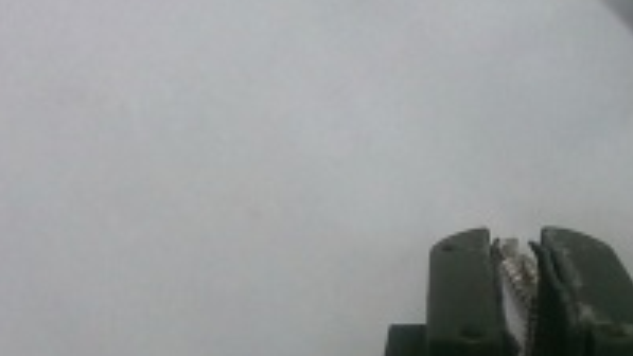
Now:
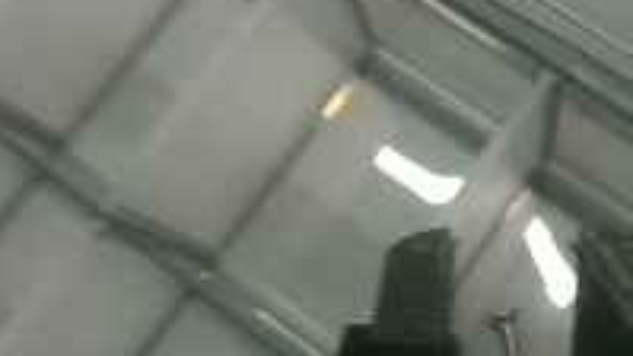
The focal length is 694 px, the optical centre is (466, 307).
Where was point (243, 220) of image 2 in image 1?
out of view
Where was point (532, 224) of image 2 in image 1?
out of view
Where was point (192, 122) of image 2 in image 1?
out of view
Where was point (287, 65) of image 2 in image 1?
out of view
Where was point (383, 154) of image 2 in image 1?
out of view
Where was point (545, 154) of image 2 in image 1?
out of view
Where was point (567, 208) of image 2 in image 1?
out of view
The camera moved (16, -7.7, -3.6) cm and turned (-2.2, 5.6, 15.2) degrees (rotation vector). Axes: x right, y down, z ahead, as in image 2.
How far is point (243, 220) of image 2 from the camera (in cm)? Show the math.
Match in image 1: out of view, so can't triangulate
Estimated depth ≈ 15.7 cm
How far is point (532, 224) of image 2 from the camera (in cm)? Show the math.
Match in image 1: out of view, so can't triangulate
Estimated depth ≈ 15.2 cm
